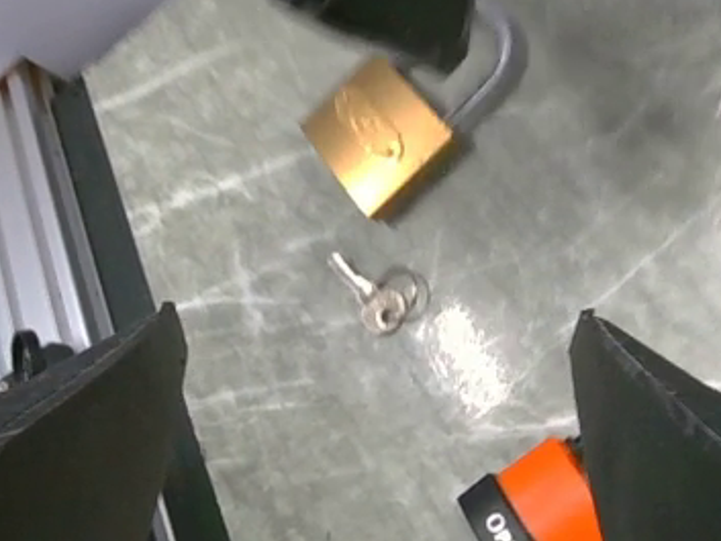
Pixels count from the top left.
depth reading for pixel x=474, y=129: 0.341 m
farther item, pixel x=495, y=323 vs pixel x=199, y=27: Pixel x=199, y=27
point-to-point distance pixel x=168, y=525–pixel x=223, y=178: 0.167 m
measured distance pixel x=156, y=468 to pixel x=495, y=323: 0.199 m
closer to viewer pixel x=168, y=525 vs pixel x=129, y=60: Pixel x=168, y=525
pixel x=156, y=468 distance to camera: 0.136 m
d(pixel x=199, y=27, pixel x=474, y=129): 0.189 m
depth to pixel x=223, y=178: 0.407 m
